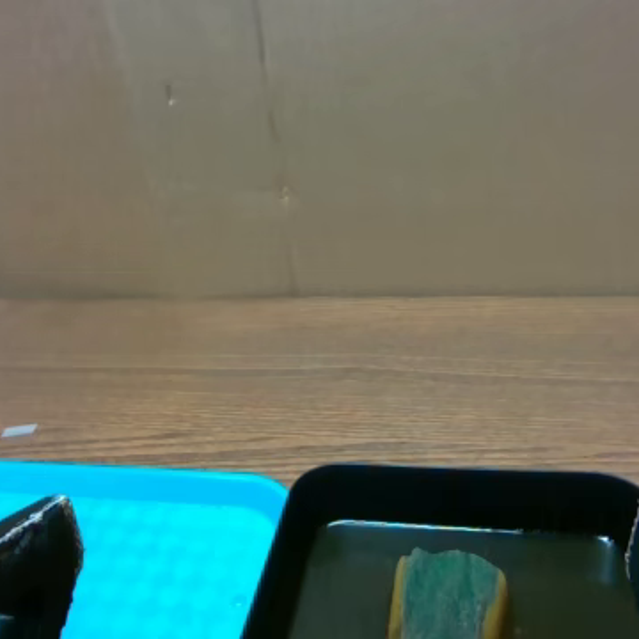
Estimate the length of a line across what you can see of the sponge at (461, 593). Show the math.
Real size ≈ 5.2 cm
Endpoints: (393, 593), (506, 593)
Size in the image = 506 − 393 = 113 px
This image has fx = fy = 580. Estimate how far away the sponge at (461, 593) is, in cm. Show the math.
Depth = focal length × real size / size in the image = 580 × 5.2 / 113 = 26.7 cm
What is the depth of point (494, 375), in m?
0.48
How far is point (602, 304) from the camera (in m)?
0.59
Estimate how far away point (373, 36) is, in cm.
52.8
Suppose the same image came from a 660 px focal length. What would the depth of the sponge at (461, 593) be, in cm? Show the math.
Depth = focal length × real size / size in the image = 660 × 5.2 / 113 = 30.4 cm
